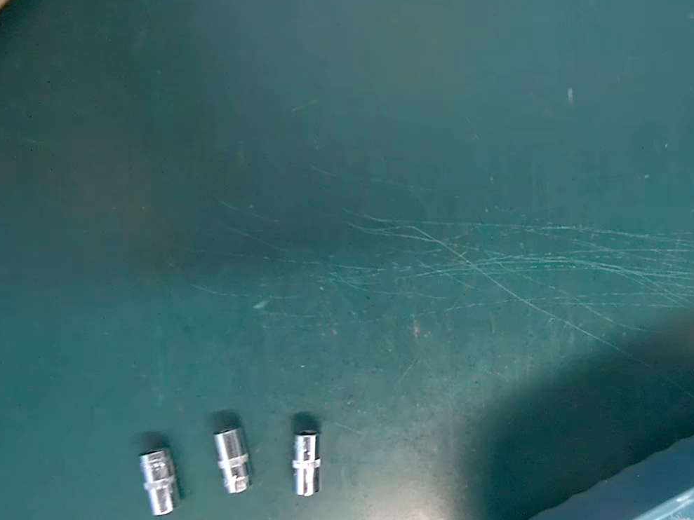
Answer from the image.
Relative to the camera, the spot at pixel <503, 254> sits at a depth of 0.22 m.
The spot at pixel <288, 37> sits 0.23 m from the camera.
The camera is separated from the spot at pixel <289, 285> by 0.22 m.
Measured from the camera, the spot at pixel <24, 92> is 0.23 m away.
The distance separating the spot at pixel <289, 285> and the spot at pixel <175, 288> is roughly 0.05 m.
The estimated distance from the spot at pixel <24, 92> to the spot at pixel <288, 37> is 0.10 m.
